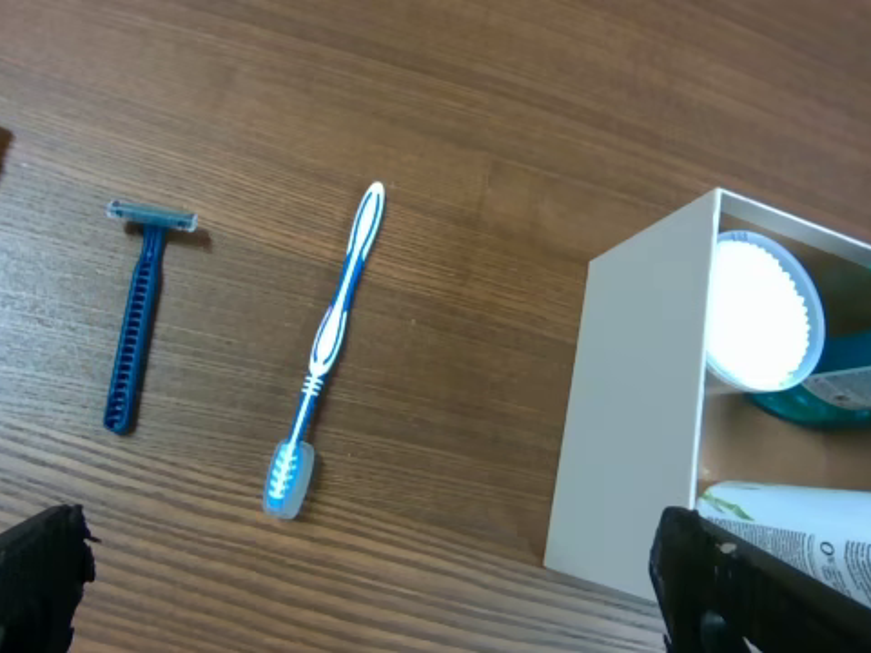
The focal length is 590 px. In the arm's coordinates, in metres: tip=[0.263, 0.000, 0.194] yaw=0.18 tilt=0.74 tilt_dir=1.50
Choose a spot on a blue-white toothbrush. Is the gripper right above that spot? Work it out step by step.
Blue-white toothbrush: at (289, 474)
Spot straight below the gripper: (281, 499)
Offset right in the image ≈ 0.003 m
Offset up in the image ≈ 0.012 m
Image right, in the arm's axes = (cos(yaw), sin(yaw)) = (cos(0.18), sin(0.18)) = (0.984, 0.179)
Image up, in the arm's axes = (-sin(yaw), cos(yaw)) = (-0.179, 0.984)
Move = offset right × image right + offset up × image up = 0.003 × (0.984, 0.179) + 0.012 × (-0.179, 0.984) = (0.001, 0.012) m
New position = tip + move = (0.263, 0.000) + (0.001, 0.012) = (0.264, 0.012) m
Length of the move = √(0.001² + 0.012²) = 0.012 m
Lined up (within 0.02 m)? 0.012 < 0.02, so yes
